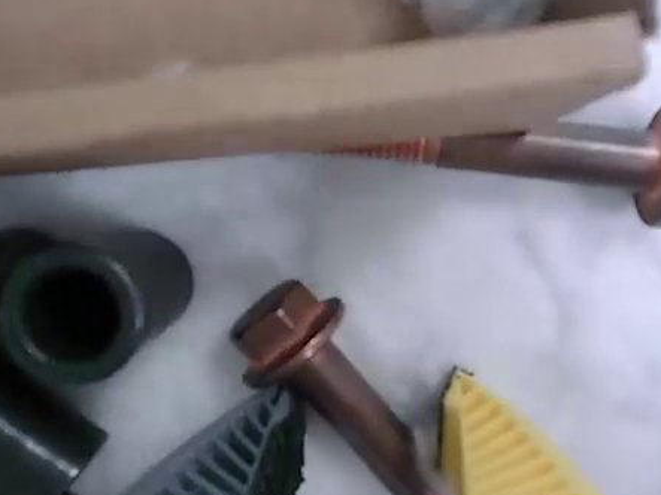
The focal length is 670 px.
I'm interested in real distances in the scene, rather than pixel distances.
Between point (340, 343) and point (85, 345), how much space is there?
4.5 cm

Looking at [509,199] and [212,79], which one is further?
[509,199]

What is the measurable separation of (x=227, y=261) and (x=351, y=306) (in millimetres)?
24

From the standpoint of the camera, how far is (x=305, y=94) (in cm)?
6.8

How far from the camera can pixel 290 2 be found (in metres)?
0.12

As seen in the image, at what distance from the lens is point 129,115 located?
69 mm

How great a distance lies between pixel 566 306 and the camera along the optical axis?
4.95 inches

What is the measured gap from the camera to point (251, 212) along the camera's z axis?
12.3 centimetres

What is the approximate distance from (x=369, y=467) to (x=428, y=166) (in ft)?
0.19

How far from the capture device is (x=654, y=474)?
0.424 ft

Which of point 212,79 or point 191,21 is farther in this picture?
point 191,21

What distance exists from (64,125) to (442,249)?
2.93 inches

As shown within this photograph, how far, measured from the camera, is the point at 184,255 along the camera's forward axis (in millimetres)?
122

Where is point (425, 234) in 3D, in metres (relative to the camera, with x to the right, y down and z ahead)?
(0.018, -0.002, 0.124)

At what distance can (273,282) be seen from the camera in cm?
12.4

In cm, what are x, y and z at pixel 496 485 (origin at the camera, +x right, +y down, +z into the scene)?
(2.5, 3.5, 9.8)

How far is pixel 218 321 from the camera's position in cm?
12.4

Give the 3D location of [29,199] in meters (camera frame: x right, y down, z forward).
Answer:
(-0.053, -0.008, 0.120)

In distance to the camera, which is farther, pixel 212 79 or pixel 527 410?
pixel 527 410

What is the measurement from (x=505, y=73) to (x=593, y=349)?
0.254 ft

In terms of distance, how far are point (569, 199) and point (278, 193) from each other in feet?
0.17
